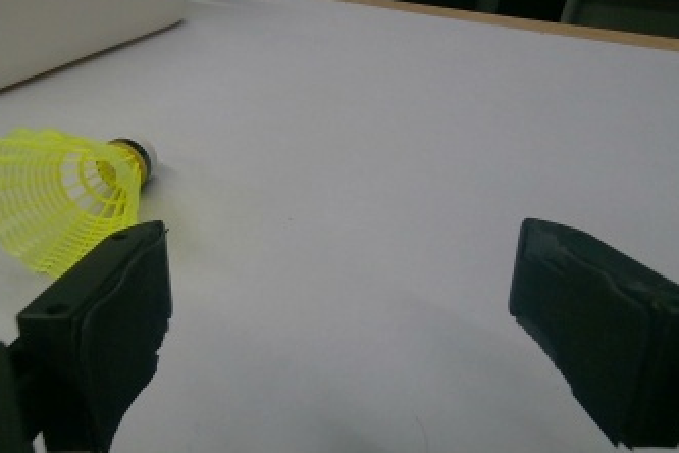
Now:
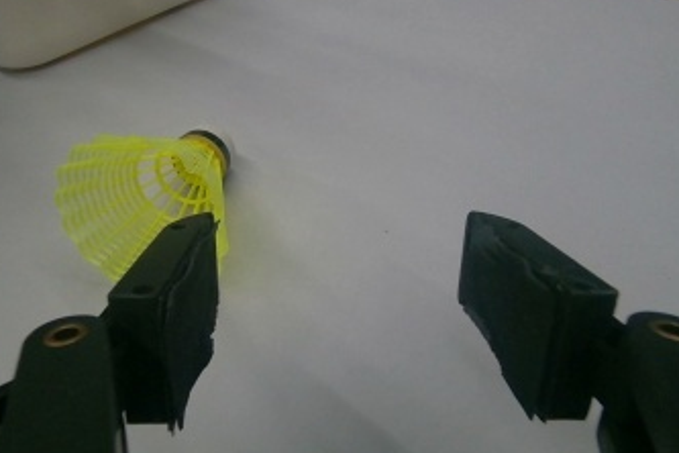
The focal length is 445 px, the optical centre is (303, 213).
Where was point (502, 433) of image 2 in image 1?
[377, 371]
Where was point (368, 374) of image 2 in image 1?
[263, 334]
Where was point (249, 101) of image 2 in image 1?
[177, 122]
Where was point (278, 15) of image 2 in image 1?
[210, 52]
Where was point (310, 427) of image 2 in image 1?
[208, 379]
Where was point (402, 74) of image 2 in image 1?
[317, 97]
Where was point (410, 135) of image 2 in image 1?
[319, 145]
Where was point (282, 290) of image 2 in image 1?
[192, 272]
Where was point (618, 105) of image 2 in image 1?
[497, 117]
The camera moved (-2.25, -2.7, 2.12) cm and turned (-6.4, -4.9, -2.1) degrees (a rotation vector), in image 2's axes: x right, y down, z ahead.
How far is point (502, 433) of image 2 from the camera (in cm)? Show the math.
Same point in image 1: (377, 371)
Lens distortion: small
With the camera's turn undone = (377, 371) rotated by (6.4, 4.9, 2.1) degrees = (409, 322)
Parallax in y = 322 - 433 = -111 px
Pixels from centre = 322 - 213 = 109 px
Depth = (focal length · move down - pixels from centre · move ahead) / parallax = (445 · (-2.7) - 109 · 2.12) / (-111) = (-1201.5 - 231.08) / (-111) = -1432.58 / (-111) = 12.9 cm
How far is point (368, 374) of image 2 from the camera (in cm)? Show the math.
Same point in image 1: (263, 334)
Lens distortion: small
With the camera's turn undone = (263, 334) rotated by (6.4, 4.9, 2.1) degrees = (298, 281)
Parallax in y = 281 - 374 = -93 px
Pixels from centre = 281 - 213 = 68 px
Depth = (focal length · move down - pixels from centre · move ahead) / parallax = (445 · (-2.7) - 68 · 2.12) / (-93) = (-1201.5 - 144.16) / (-93) = -1345.66 / (-93) = 14.5 cm
